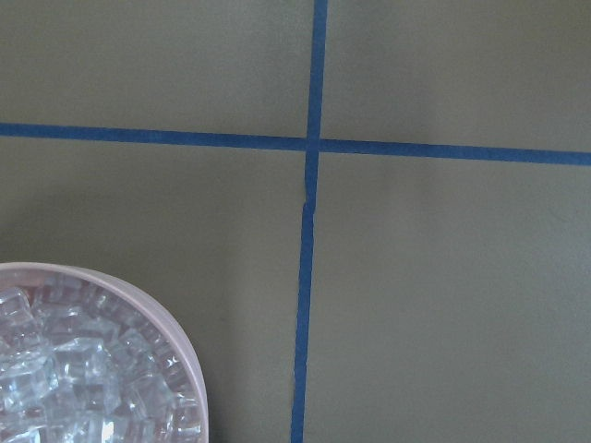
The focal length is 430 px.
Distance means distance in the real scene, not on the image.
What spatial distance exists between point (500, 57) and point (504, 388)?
0.846 ft

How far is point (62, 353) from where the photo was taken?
0.269 metres

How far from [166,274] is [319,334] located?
12.9 centimetres

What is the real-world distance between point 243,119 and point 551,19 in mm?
248

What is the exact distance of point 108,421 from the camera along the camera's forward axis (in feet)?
0.909

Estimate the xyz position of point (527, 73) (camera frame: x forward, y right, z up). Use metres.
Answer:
(0.327, 0.177, 0.113)

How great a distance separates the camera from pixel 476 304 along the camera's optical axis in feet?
1.098

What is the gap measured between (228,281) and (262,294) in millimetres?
29

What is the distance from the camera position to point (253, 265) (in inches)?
13.09

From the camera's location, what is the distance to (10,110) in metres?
0.326

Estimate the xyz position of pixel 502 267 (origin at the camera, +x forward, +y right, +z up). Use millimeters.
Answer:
(333, 161, -37)

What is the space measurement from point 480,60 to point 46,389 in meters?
0.381

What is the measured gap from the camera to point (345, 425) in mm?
338

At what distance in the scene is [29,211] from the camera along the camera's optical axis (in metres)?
0.330

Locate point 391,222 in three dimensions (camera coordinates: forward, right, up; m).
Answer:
(0.332, 0.073, -0.002)

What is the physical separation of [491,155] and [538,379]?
7.14 inches

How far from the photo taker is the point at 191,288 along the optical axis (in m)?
0.333

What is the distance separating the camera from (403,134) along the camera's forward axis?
12.92 inches
